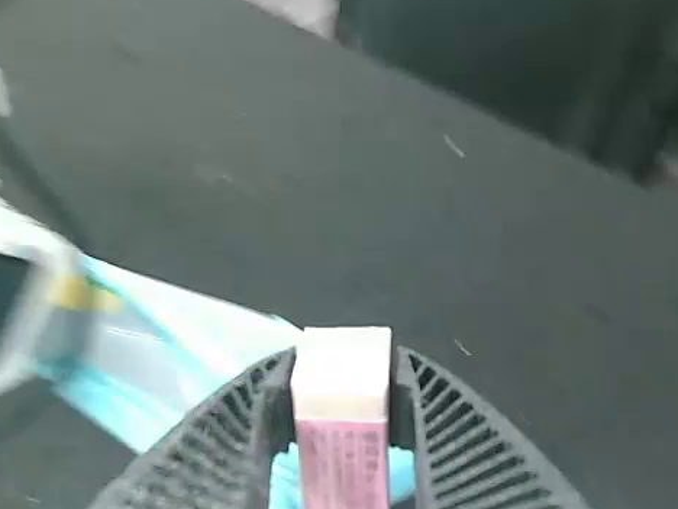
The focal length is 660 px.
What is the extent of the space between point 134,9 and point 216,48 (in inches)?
3.66

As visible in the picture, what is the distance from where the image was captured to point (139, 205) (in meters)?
0.444

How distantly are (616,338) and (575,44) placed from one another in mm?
460

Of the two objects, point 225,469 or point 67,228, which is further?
point 67,228

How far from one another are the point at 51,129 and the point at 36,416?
22.5 cm

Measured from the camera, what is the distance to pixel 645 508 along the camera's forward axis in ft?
1.064

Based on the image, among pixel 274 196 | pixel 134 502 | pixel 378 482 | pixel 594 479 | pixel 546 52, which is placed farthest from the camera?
pixel 546 52

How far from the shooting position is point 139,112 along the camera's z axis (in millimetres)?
498

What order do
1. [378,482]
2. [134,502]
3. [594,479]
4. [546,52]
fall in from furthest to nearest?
[546,52], [594,479], [378,482], [134,502]

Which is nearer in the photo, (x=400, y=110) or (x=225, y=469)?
(x=225, y=469)

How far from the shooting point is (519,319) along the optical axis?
388 mm

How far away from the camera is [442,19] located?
0.740m

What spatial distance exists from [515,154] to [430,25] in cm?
34.2

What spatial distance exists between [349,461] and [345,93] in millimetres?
418

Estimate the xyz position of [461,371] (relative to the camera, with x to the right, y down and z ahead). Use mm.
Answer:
(70, 67, 369)

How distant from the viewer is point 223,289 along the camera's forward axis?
40.4 cm

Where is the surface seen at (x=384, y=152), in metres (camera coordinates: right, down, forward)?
(0.033, -0.073, 0.470)

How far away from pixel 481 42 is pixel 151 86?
40.1 centimetres

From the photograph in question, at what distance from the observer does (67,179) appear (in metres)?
0.459

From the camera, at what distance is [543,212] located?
0.435m

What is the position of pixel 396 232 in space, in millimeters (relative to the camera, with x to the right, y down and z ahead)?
(38, -14, 427)

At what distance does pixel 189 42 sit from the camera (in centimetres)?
54.6

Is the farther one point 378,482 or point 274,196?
point 274,196
